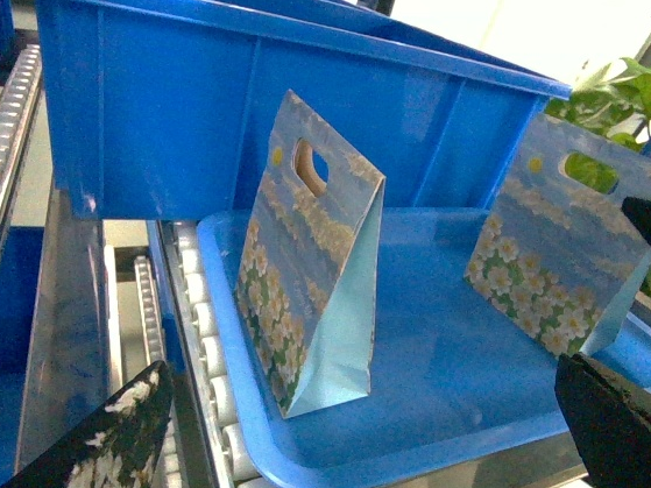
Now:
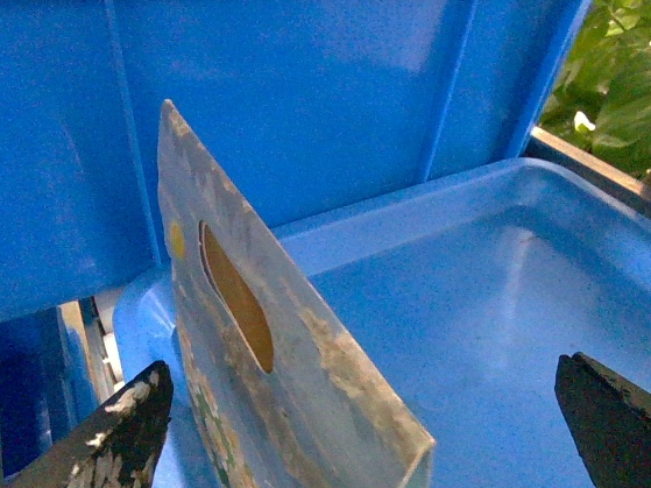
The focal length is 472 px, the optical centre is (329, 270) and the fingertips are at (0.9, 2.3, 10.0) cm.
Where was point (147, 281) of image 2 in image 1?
[220, 216]
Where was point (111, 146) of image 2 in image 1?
[229, 130]
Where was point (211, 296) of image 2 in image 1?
[293, 177]
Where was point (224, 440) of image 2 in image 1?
[263, 290]
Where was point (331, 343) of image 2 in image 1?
[356, 160]
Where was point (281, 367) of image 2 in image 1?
[330, 185]
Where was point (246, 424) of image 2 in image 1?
[290, 255]
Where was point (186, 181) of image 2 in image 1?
[295, 123]
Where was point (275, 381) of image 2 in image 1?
[324, 196]
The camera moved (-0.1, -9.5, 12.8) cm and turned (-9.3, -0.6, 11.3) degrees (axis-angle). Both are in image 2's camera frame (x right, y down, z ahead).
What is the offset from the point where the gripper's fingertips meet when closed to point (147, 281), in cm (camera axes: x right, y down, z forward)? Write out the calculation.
Same point in image 1: (220, 216)
Lens distortion: small
Corrected for the turn = (220, 216) rotated by (9.3, 0.6, -11.3) degrees = (206, 160)
Shift in y = 160 − 281 = -121 px
Pixels from centre = 160 − 270 = -110 px
Depth = (focal length × move down − pixels from centre × move ahead) ÷ shift = (472 × (-9.5) − (-110) × 12.8) ÷ (-121) = (-4484 − (-1408)) ÷ (-121) = -3076 ÷ (-121) = 25.4 cm
Right of the camera = (x − centre x) × depth ÷ focal length = (147 − 329) × 25.4 ÷ 472 = -9.8 cm
Down from the camera = (y − centre y) × depth ÷ focal length = (281 − 270) × 25.4 ÷ 472 = 0.6 cm
From the fingertips = (right, down, depth) − fingertips = (-9.8, 0.6, 25.4) − (0.9, 2.3, 10.0) = (-10.7, -1.7, 15.4) cm
Between the fingers? no
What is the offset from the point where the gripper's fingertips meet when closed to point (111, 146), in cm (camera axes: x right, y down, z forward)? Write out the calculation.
Same point in image 1: (229, 130)
Lens distortion: small
Corrected for the turn = (229, 130) rotated by (9.3, 0.6, -11.3) degrees = (193, 67)
Shift in x = 193 − 111 = 82 px
Pixels from centre = 193 − 329 = -136 px
Depth = (focal length × move right − pixels from centre × move ahead) ÷ shift = (472 × (-0.1) − (-136) × 12.8) ÷ 82 = (-47.2 − (-1740.8)) ÷ 82 = 1693.6 ÷ 82 = 20.7 cm
Right of the camera = (x − centre x) × depth ÷ focal length = (111 − 329) × 20.7 ÷ 472 = -9.6 cm
Down from the camera = (y − centre y) × depth ÷ focal length = (146 − 270) × 20.7 ÷ 472 = -5.4 cm
From the fingertips = (right, down, depth) − fingertips = (-9.6, -5.4, 20.7) − (0.9, 2.3, 10.0) = (-10.5, -7.7, 10.7) cm
Between the fingers? no
